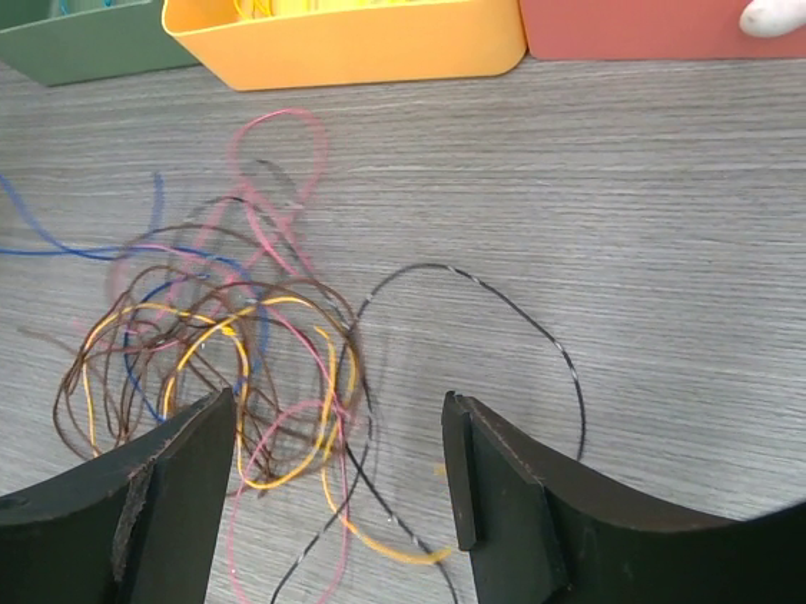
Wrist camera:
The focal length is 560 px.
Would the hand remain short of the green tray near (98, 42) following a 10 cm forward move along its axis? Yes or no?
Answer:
yes
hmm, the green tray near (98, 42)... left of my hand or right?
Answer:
left
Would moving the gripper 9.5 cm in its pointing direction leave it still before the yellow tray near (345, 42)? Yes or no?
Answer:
yes
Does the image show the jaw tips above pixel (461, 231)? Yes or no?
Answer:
no
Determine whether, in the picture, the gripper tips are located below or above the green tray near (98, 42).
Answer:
below
